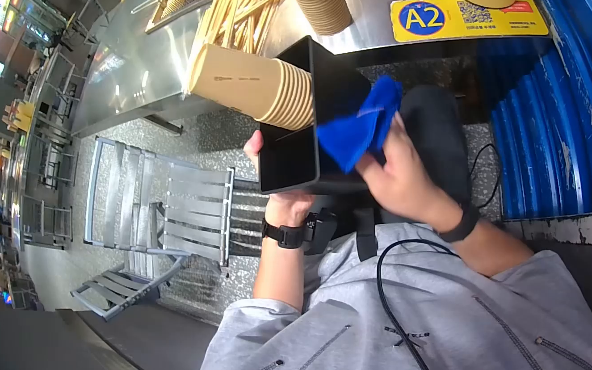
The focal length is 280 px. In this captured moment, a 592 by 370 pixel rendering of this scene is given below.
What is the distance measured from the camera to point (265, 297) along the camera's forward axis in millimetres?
414

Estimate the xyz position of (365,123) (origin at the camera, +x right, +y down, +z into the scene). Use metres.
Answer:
(0.063, -0.056, 0.243)

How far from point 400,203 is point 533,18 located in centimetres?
43.6

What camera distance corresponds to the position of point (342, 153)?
0.841ft

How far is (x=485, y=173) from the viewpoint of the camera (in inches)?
34.55

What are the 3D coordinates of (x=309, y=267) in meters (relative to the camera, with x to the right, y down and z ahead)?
(0.021, 0.152, 0.487)

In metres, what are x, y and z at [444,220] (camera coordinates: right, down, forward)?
(0.167, 0.045, 0.280)

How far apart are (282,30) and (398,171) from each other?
0.79 metres

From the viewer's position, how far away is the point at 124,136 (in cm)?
189.5

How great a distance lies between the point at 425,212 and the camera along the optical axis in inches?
10.88

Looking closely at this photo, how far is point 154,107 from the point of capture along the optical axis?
0.85 metres

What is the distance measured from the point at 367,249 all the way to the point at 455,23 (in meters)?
0.42

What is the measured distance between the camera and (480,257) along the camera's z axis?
0.29 metres

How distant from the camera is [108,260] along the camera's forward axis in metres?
1.67

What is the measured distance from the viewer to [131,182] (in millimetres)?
816

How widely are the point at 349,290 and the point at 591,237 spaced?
408 mm
